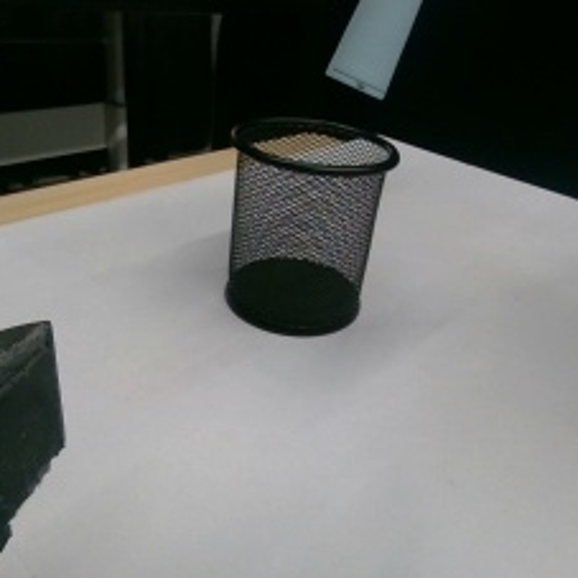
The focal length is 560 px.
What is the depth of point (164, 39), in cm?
184.9
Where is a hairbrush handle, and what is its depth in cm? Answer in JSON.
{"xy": [375, 42], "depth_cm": 24.8}
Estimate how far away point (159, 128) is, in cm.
206.3
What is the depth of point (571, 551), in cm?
21.6
